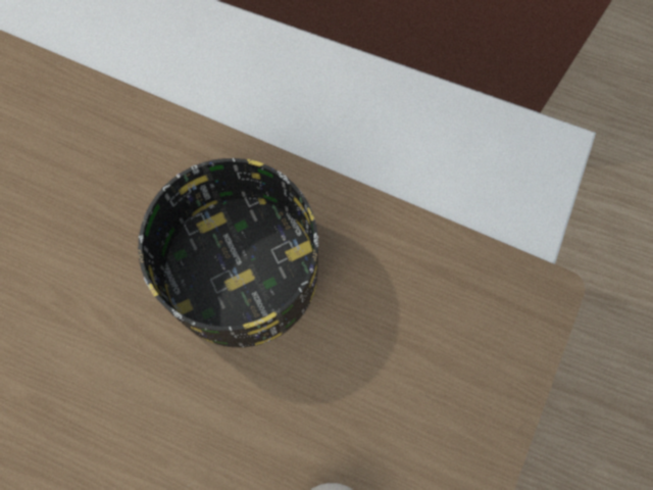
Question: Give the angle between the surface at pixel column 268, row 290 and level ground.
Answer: about 0°

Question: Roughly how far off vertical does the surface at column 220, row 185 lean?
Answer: about 0°

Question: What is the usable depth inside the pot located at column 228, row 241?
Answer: about 7.8 centimeters

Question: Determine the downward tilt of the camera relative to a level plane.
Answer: about 74°

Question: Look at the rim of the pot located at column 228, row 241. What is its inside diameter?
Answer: about 12.1 centimeters

